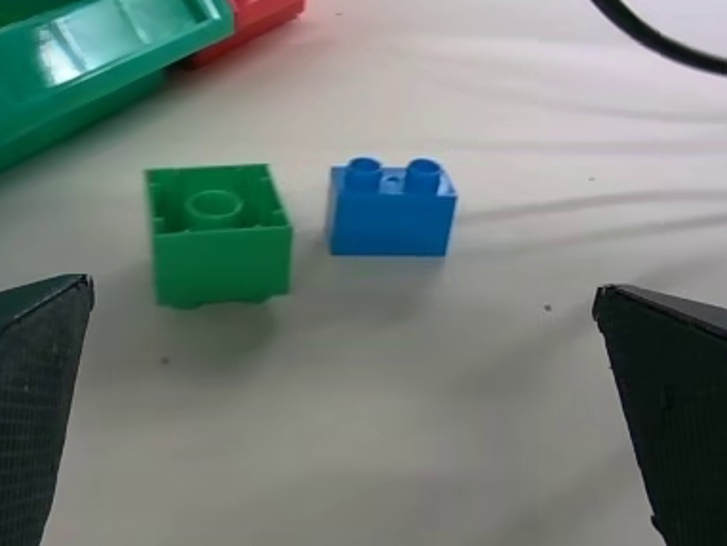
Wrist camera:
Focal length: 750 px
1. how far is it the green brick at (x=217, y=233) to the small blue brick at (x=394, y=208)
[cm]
about 5.2 cm
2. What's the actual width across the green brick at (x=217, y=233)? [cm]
about 3.1 cm
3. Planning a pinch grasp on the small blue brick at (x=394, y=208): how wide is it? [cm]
about 3.3 cm
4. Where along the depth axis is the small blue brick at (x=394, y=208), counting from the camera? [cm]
about 19.3 cm
